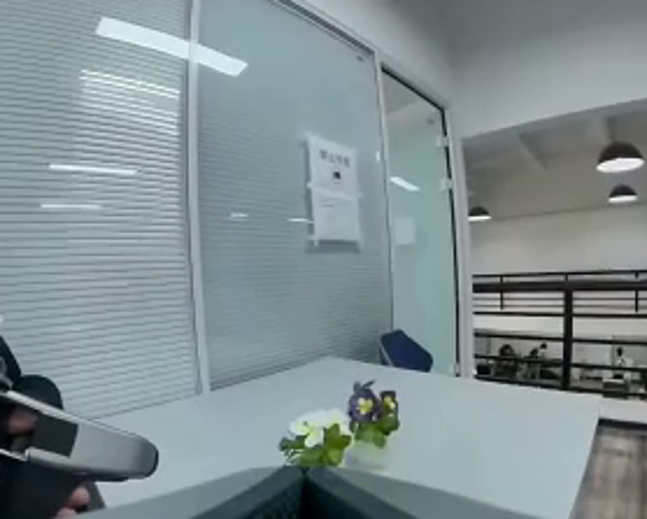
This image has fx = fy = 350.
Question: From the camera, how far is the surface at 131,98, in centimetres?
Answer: 97.3cm

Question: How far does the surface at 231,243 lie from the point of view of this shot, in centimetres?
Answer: 118.5cm

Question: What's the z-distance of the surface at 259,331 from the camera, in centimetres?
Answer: 123.4cm

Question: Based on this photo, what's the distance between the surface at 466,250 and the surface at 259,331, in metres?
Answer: 1.866m

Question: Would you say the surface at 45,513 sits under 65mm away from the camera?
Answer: no

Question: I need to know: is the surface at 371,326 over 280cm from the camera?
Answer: no

